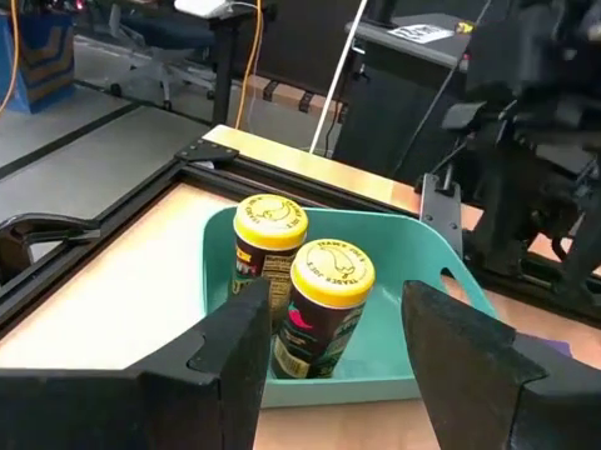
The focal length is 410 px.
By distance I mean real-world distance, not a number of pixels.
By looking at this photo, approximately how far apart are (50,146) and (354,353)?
85.96 inches

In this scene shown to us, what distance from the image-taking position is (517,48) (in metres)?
0.208

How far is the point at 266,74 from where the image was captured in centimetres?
298.3

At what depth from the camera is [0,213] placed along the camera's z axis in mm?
1564

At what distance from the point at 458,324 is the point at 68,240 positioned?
1.122 ft

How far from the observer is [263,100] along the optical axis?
10.003ft

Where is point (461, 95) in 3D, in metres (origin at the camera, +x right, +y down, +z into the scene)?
(0.274, -0.221, 0.698)

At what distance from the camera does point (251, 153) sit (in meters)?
0.565

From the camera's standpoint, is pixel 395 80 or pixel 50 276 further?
pixel 395 80

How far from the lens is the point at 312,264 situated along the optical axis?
0.779 ft

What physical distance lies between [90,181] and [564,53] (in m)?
1.972

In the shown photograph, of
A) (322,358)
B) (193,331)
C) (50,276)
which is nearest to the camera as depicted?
(193,331)

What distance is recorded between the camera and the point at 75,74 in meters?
2.735

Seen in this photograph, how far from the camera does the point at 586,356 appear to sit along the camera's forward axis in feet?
1.262

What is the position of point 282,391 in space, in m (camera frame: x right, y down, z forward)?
(-0.011, 0.104, 0.250)

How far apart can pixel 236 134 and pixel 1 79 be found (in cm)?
226.1

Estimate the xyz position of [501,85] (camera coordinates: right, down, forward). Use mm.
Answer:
(111, -77, 225)

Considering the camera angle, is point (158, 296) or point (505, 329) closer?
point (505, 329)

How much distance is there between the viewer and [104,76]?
280.0cm

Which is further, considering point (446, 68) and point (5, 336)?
point (446, 68)

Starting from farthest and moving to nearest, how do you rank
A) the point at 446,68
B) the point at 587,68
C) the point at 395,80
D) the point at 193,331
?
the point at 395,80, the point at 446,68, the point at 587,68, the point at 193,331

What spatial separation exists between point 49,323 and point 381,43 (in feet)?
2.239

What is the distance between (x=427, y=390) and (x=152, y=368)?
2.37 inches
